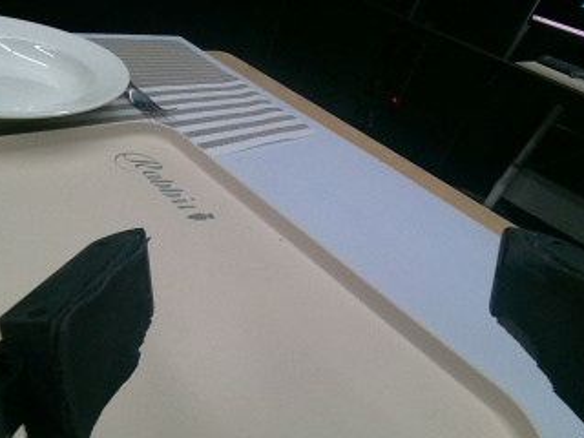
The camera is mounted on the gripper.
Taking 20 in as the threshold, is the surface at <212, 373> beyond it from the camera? no
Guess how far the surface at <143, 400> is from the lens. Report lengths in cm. Maybe 17.8 cm.
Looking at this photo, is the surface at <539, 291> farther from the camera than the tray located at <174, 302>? no
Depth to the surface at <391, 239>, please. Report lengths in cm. Approximately 34.8 cm.
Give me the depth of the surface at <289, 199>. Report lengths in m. It's 0.351 m away.
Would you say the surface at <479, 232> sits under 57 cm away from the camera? yes
